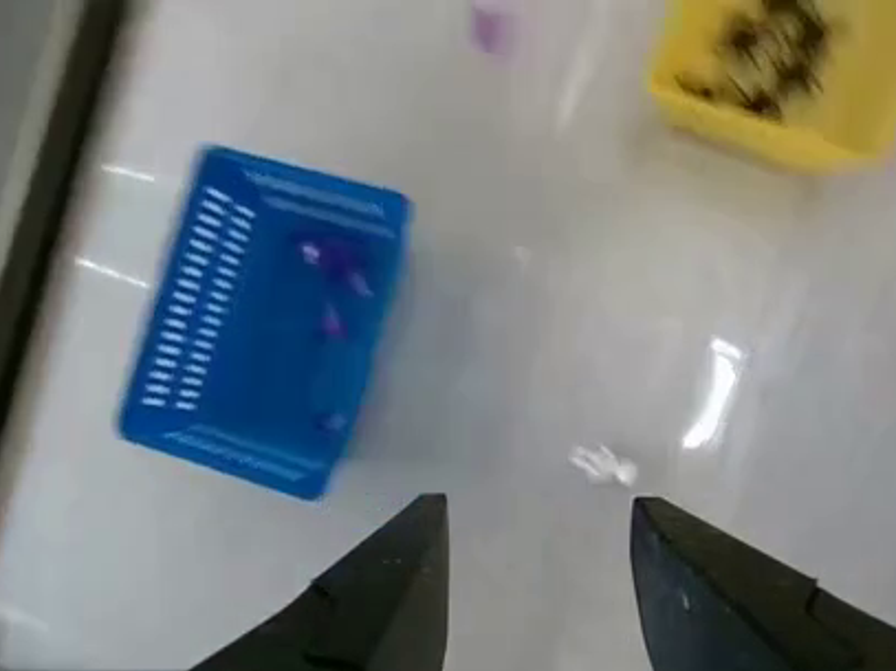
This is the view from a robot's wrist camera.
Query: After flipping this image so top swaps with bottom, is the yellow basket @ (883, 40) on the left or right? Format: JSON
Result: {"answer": "right"}
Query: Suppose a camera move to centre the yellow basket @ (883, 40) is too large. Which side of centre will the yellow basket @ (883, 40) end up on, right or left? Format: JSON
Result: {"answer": "left"}
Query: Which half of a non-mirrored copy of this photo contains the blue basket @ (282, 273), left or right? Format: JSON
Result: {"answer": "left"}
